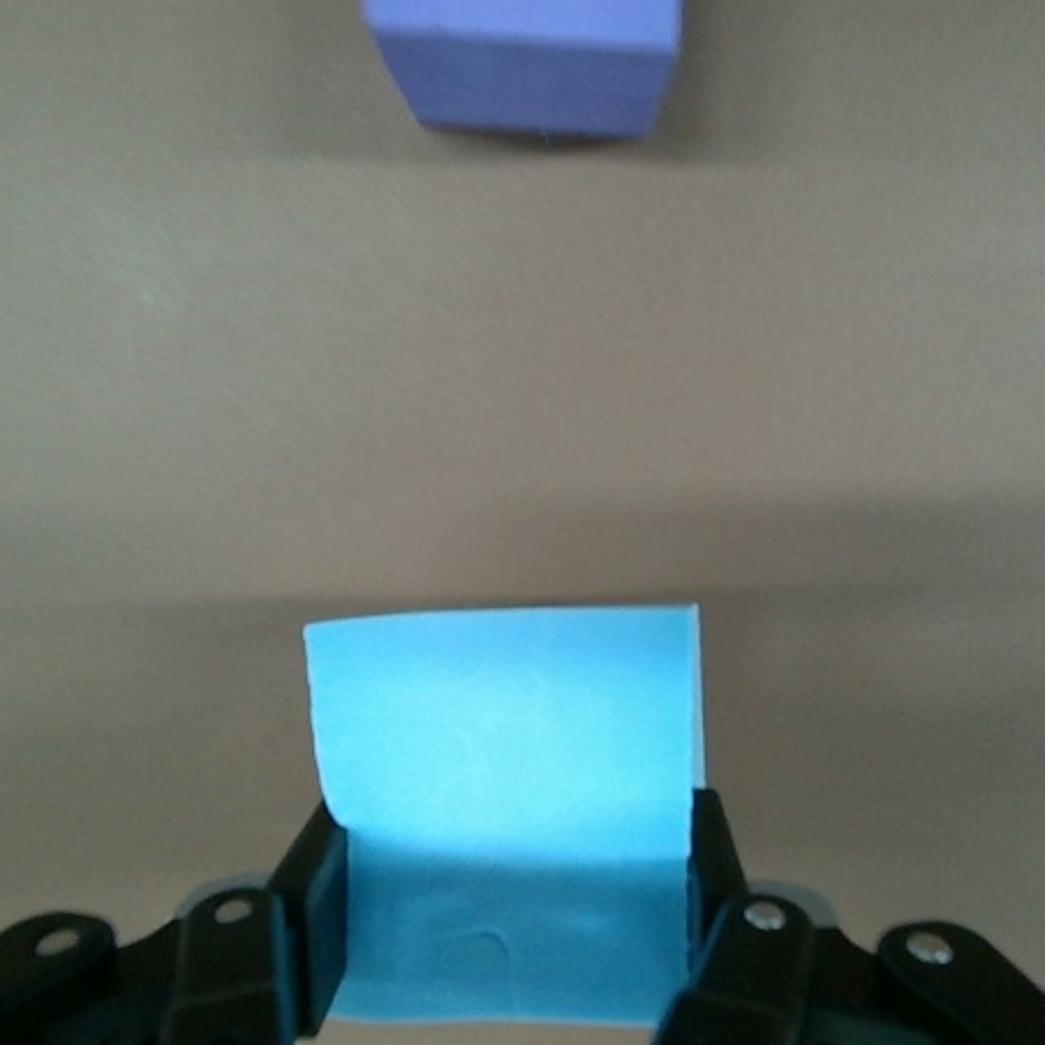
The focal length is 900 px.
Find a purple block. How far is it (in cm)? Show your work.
Pixel: (498, 40)
Opposite edges: (378, 42), (678, 42)
Span in the image = 678 − 378 = 300 px
Real span ≈ 5.8 cm
Depth = focal length × real span / span in the image = 900 × 5.8 / 300 = 17.4 cm
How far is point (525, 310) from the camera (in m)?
0.233
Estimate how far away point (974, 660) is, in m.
0.251
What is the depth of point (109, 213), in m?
0.225
